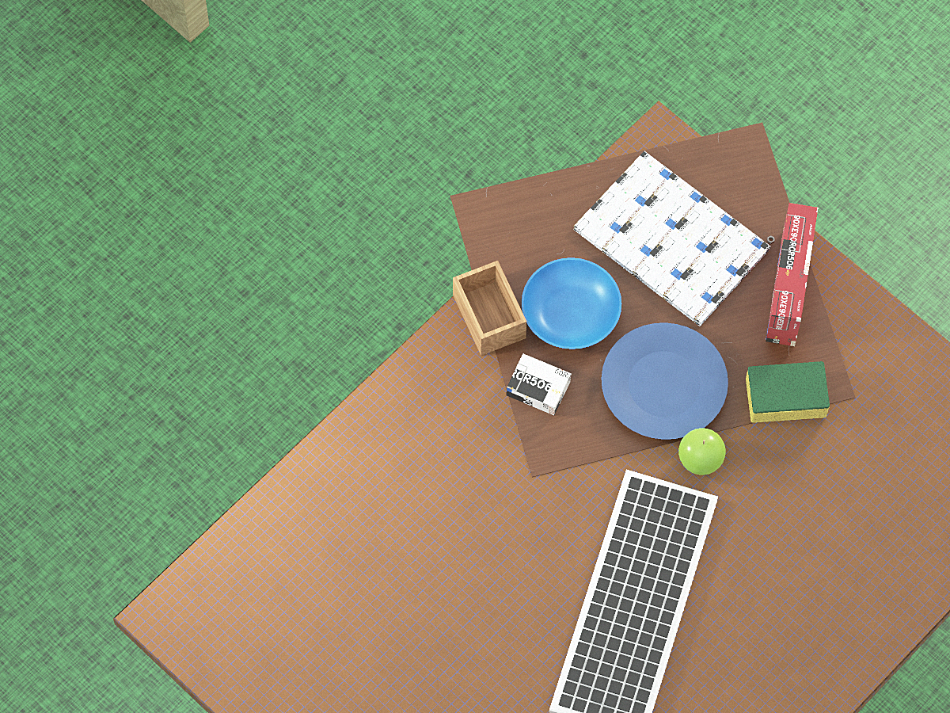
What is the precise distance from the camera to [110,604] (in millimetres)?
5287

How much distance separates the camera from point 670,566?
4.32 meters

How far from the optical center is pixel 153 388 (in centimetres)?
544.1

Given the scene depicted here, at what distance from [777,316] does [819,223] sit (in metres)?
1.21

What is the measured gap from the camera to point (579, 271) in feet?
14.74

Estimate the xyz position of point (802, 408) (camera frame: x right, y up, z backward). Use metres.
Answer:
(0.446, -0.071, -4.387)

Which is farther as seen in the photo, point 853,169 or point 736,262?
point 853,169

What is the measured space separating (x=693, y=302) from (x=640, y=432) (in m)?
0.21

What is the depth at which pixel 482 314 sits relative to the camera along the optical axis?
4.48 meters

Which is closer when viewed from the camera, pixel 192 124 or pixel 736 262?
pixel 736 262

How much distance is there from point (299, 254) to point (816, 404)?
1.41m

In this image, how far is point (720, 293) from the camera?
4488 millimetres

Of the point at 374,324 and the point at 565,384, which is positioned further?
the point at 374,324

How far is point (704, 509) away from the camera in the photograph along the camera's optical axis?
4.35 metres

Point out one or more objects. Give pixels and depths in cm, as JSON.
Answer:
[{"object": "keyboard", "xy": [635, 598], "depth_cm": 430.6}, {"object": "sponge", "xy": [787, 391], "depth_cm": 439.7}]

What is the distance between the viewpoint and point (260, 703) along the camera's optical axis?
425.9 cm

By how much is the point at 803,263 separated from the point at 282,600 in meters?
0.85

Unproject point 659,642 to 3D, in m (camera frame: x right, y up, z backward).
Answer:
(0.245, -0.381, -4.278)
